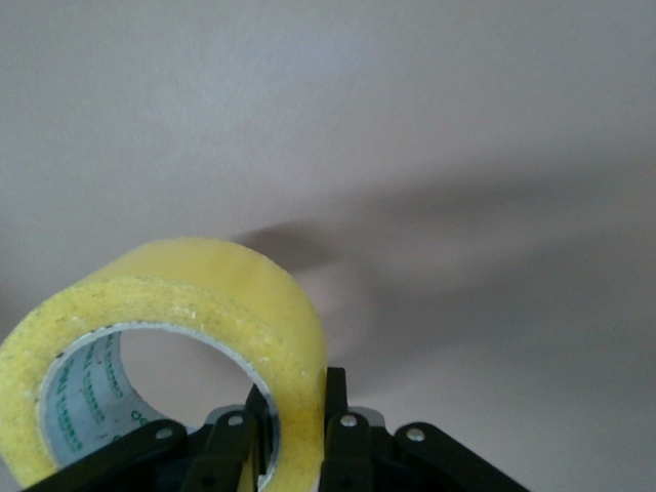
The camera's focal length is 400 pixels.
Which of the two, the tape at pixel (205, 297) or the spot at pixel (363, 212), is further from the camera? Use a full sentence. Seen from the camera, of the tape at pixel (205, 297) and the spot at pixel (363, 212) the further one is the spot at pixel (363, 212).
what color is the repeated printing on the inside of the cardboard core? green
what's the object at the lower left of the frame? a roll of yellow tape
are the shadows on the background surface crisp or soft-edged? soft-edged
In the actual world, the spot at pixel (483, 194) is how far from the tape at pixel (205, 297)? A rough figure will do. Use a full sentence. The vector from the spot at pixel (483, 194) to the tape at pixel (205, 297) has a length of 17 centimetres.
